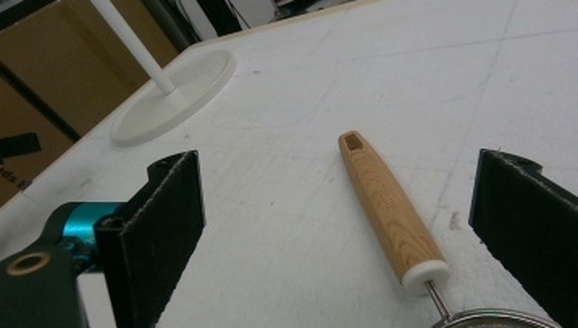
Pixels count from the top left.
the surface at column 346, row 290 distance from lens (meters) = 0.17
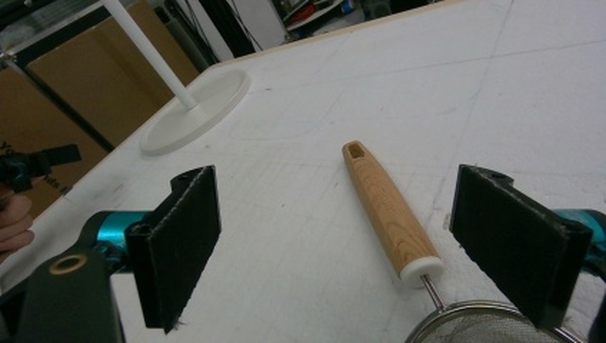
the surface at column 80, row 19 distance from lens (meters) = 1.78
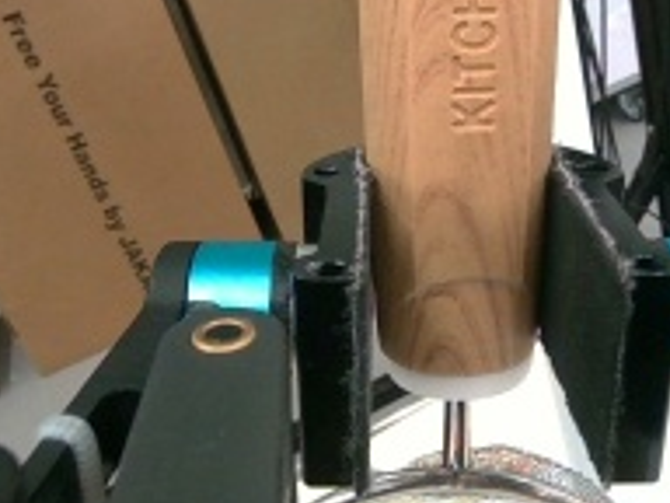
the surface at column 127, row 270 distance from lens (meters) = 1.87
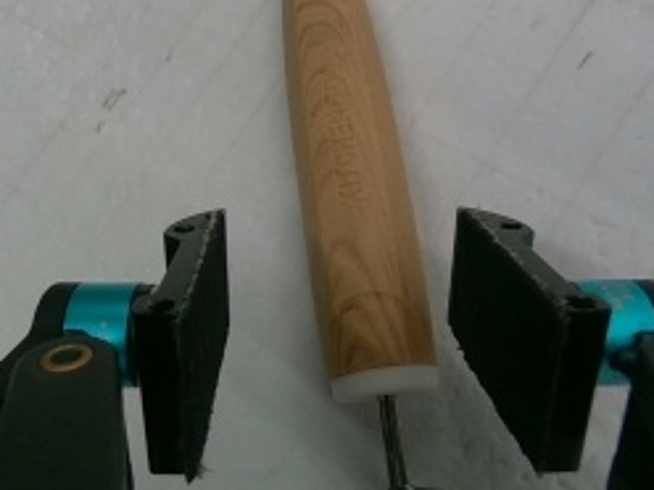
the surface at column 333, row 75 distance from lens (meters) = 0.13
